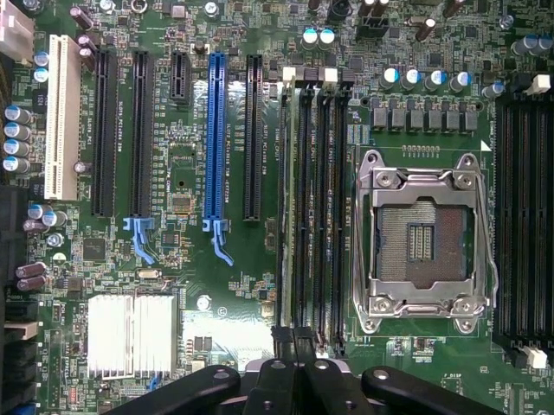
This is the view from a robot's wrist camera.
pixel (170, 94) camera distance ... 18.9 cm.
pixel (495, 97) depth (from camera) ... 19.4 cm.
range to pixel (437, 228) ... 19.2 cm.
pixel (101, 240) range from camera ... 18.8 cm.
